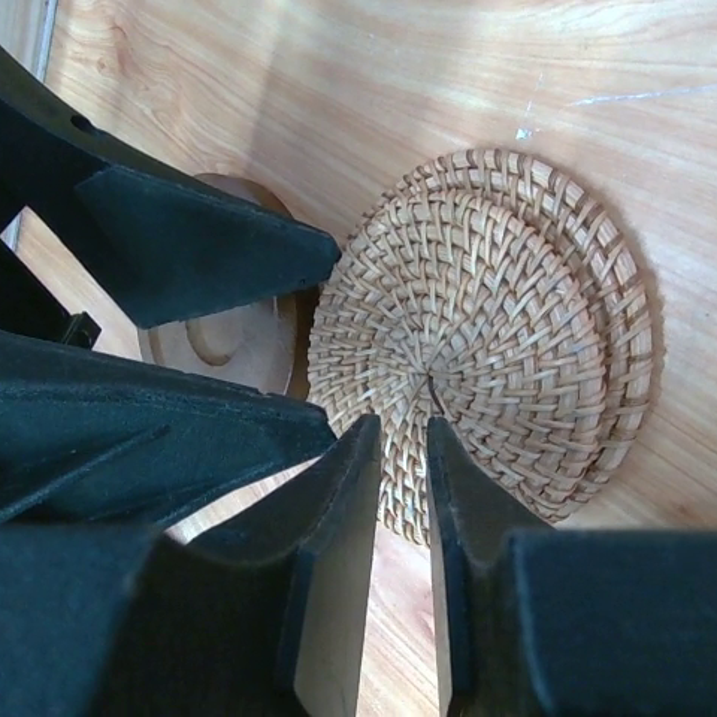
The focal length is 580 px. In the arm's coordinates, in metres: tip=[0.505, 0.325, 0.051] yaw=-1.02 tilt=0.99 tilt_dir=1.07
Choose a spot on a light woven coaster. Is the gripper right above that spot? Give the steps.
Light woven coaster: pixel (489, 283)
Going straight down, the gripper lands at: (461, 417)
Error right in the image ≈ 0.018 m
Error up in the image ≈ 0.038 m
Image right, in the arm's axes = (cos(yaw), sin(yaw)) = (cos(-1.02), sin(-1.02)) = (0.523, -0.852)
Image up, in the arm's axes = (-sin(yaw), cos(yaw)) = (0.852, 0.523)
Move = error right · image right + error up · image up = 0.018 · (0.523, -0.852) + 0.038 · (0.852, 0.523) = (0.042, 0.005) m
Target = tip + move = (0.505, 0.325) + (0.042, 0.005) = (0.547, 0.330) m
Length of the move = √(0.042² + 0.005²) = 0.042 m
Lined up (within 0.02 m)? 0.042 ≥ 0.02, so no
